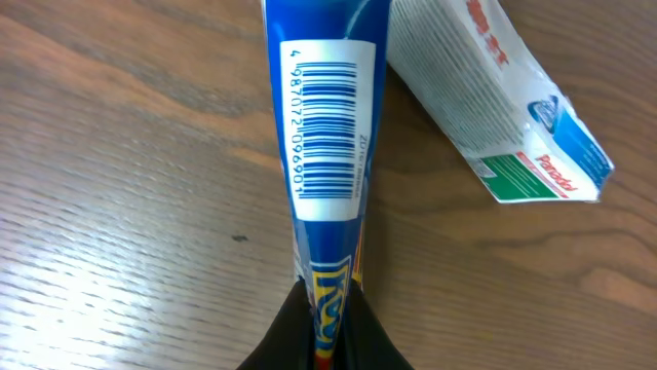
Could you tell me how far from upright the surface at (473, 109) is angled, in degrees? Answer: 13
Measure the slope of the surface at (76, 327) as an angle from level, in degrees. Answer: 0
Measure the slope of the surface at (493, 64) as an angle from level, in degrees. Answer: 2
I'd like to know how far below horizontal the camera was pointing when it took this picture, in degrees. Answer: 77
